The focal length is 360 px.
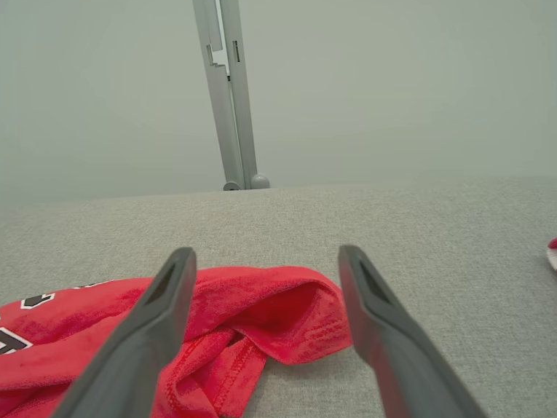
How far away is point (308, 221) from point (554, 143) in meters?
0.607

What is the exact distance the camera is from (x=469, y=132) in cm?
70.6

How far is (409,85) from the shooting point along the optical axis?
668 mm

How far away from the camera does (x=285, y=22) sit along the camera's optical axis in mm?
627

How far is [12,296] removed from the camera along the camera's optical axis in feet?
0.970

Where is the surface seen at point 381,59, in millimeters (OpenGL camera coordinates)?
(178, 258, -649)

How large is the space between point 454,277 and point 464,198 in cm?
14.7

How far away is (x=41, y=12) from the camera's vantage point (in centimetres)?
61.3

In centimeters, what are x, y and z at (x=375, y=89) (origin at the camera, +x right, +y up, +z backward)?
(17.4, 21.4, -67.5)

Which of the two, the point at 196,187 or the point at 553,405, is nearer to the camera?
the point at 553,405

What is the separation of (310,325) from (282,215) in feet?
0.621

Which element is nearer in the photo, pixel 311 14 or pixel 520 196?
pixel 520 196

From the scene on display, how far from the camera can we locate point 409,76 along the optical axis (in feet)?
2.168

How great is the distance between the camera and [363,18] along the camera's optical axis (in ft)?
2.031

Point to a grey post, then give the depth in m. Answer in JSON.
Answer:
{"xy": [226, 76], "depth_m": 0.669}

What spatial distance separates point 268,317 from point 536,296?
200mm

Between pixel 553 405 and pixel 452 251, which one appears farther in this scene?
pixel 452 251

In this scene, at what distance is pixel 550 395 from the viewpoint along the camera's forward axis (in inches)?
8.04
